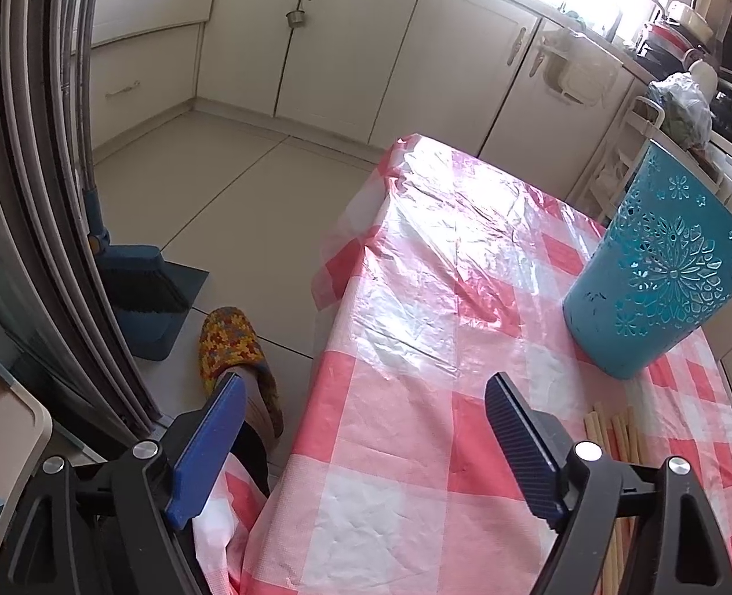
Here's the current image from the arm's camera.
* **viewer distance to the surface at (463, 245) (cm):** 27.9
* **larger camera distance the surface at (525, 93) or the teal perforated holder at (662, 277):** surface at (525, 93)
* **distant one of the surface at (445, 235), the pink checked tablecloth at (425, 347):** surface at (445, 235)
* **the surface at (84, 123) depth value (cm):** 27.9
* **depth order the surface at (315, 187) vs the surface at (239, 268) - farther:** surface at (315, 187)
* **the surface at (556, 31) camera range (cm):** 71.8
* **true distance the teal perforated holder at (662, 277) to the surface at (239, 268) (cm):** 76.8
* **distance the pink checked tablecloth at (425, 347) to the surface at (463, 245) (cm):** 11.6
